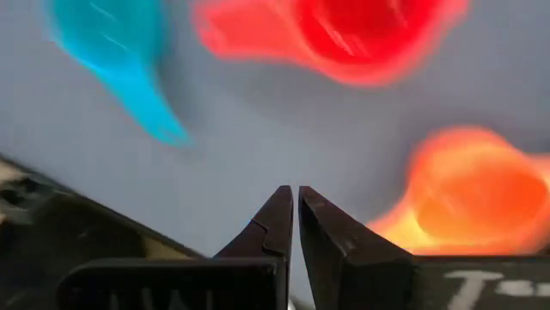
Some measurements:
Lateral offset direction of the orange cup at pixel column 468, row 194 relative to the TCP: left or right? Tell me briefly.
From what I can see, right.
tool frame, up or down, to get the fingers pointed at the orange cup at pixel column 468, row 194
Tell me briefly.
Move down.
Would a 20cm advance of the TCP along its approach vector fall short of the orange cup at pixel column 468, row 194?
No
